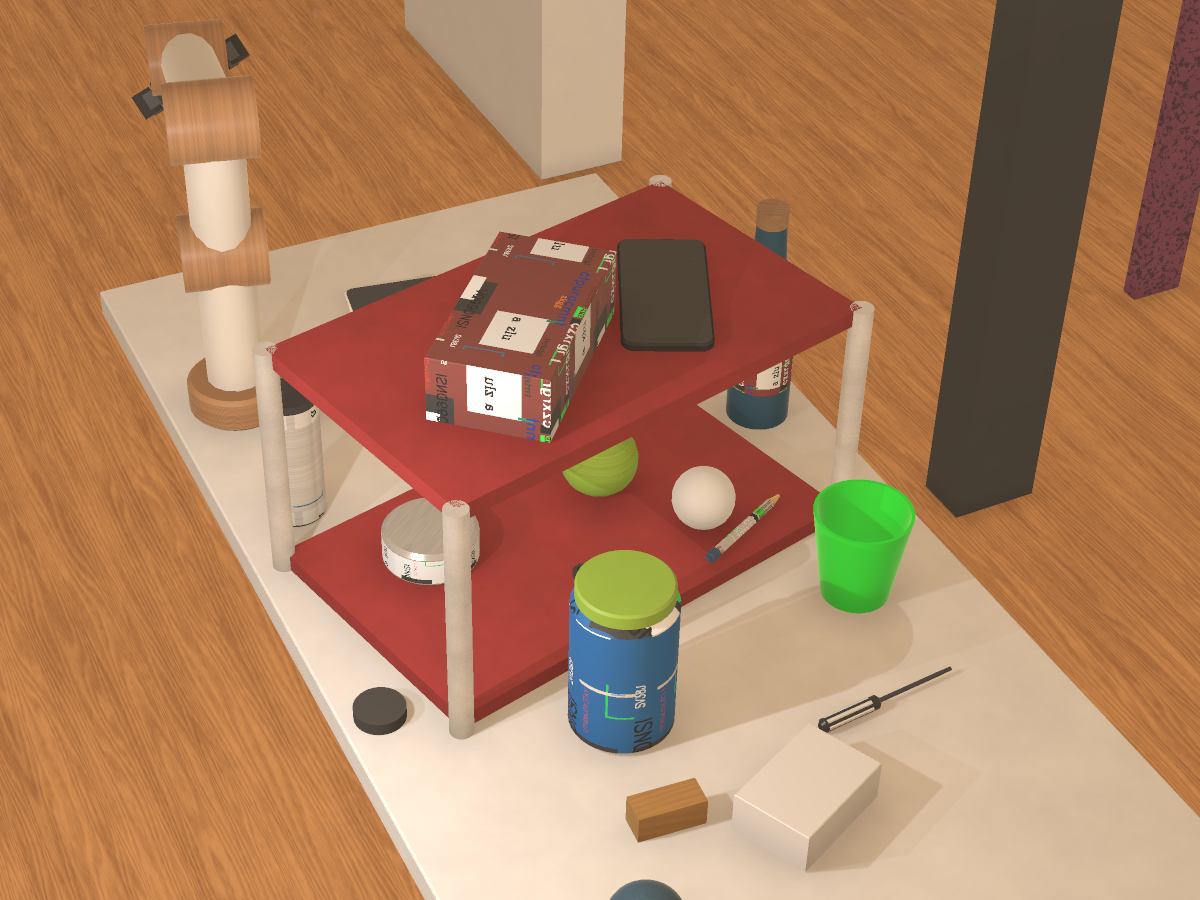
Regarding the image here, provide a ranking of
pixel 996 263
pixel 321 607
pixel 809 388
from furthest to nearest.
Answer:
pixel 809 388, pixel 996 263, pixel 321 607

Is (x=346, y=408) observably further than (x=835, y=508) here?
No

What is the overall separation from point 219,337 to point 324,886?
0.998 metres

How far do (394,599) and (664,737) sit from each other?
0.274 metres

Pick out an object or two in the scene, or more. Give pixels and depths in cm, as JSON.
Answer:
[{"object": "screwdriver", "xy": [866, 706], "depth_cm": 177.3}, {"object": "cap", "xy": [379, 711], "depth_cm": 175.7}]

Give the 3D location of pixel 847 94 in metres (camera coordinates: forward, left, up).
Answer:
(4.413, -0.503, 0.723)

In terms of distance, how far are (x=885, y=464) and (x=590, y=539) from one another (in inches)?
63.39

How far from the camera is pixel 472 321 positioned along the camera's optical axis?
1.700m

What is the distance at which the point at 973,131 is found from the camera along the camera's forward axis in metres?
4.305

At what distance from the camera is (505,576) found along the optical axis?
1.884 metres

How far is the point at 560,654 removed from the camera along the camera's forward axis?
1808 mm

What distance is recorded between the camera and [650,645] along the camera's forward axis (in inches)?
65.61

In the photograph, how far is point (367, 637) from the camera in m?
1.834

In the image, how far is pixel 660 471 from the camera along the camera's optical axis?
2.002 m

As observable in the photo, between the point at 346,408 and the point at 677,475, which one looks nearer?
the point at 346,408

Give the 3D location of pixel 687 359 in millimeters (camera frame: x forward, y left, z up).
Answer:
(1769, -71, 74)

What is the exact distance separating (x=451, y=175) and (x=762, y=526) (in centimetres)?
230.8

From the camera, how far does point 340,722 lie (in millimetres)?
1764
